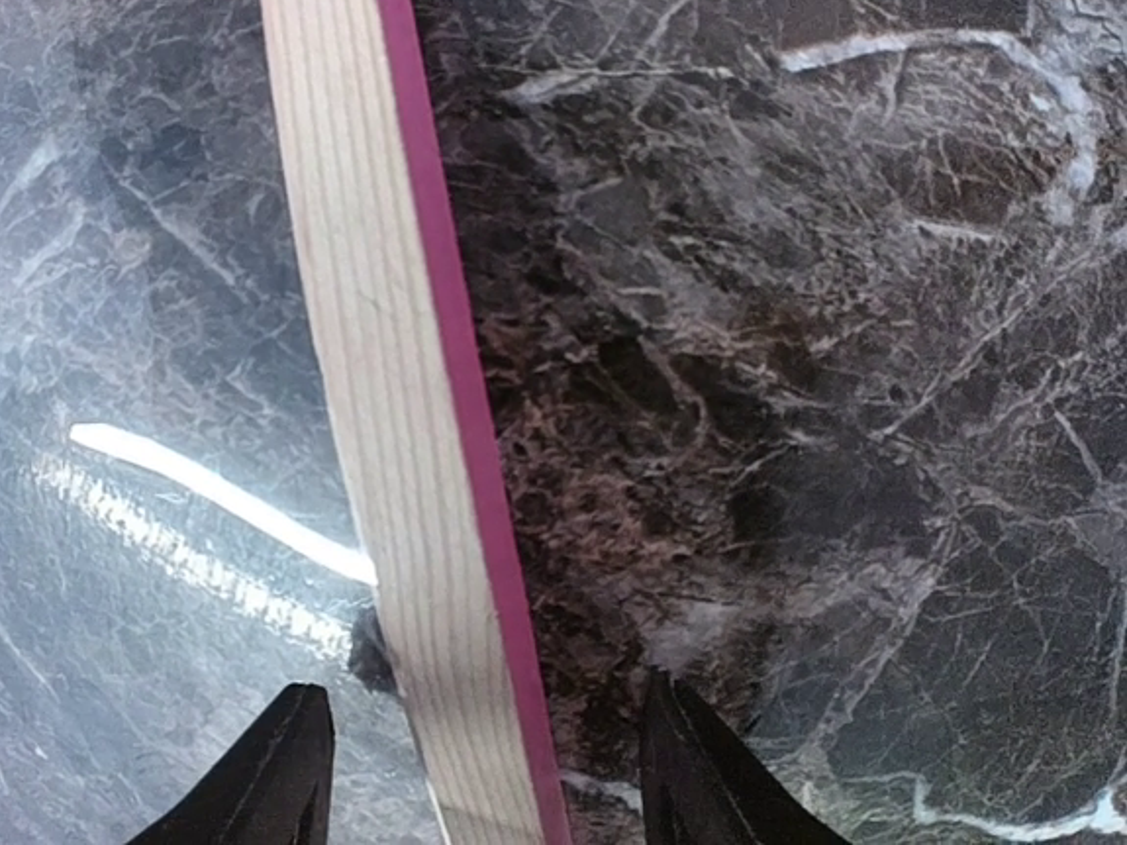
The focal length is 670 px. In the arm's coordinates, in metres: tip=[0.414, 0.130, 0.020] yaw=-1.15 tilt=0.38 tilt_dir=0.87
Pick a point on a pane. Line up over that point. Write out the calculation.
Pane: pixel (91, 310)
Going straight down, the gripper lands at: (486, 716)
Gap right in the image: about -0.073 m
Gap up in the image: about 0.062 m
Image right, in the arm's axes = (cos(yaw), sin(yaw)) = (cos(-1.15), sin(-1.15)) = (0.408, -0.913)
Image up, in the arm's axes = (-sin(yaw), cos(yaw)) = (0.913, 0.408)
Move = gap right * image right + gap up * image up = -0.073 * (0.408, -0.913) + 0.062 * (0.913, 0.408) = (0.027, 0.092) m
Goal = tip + move = (0.414, 0.130) + (0.027, 0.092) = (0.441, 0.222) m
Distance to move = sqrt(0.027^2 + 0.092^2) = 0.096 m
Lined up to begin with (within 0.02 m)? 0.096 >= 0.02, so no
